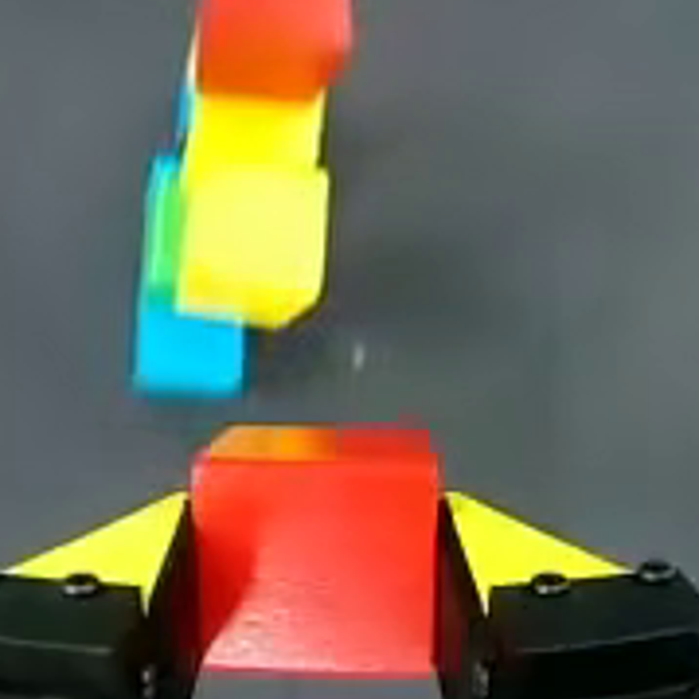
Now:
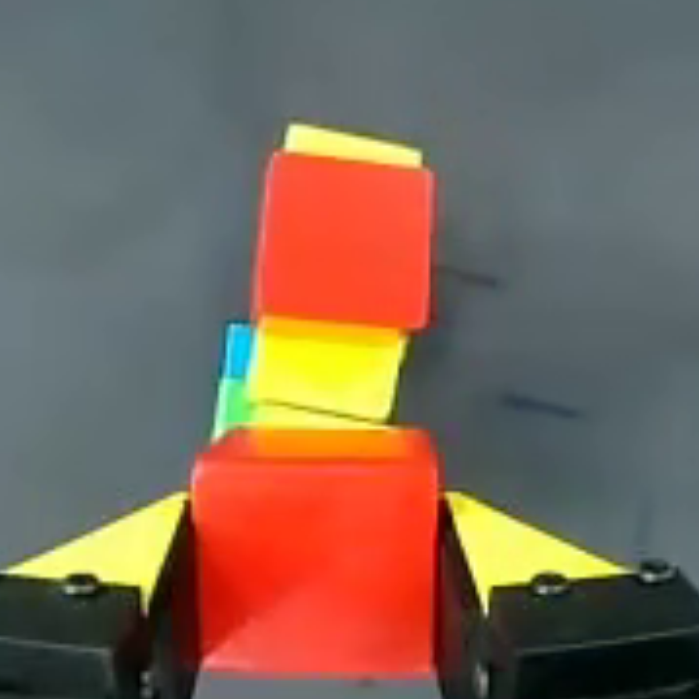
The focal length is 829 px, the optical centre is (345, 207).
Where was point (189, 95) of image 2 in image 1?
[98, 2]
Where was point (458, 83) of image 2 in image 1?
hidden
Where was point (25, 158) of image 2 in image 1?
out of view
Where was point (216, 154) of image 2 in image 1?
[124, 50]
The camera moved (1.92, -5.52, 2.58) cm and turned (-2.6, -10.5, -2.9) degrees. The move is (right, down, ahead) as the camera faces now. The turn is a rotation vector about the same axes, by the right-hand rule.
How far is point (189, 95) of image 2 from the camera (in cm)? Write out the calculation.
Same point in image 1: (98, 2)
Lens distortion: too large to triangulate
Depth by eye ≈ 27.3 cm
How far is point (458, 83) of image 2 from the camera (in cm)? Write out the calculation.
Same point in image 1: hidden, so can't triangulate
Depth by eye ≈ 28.7 cm
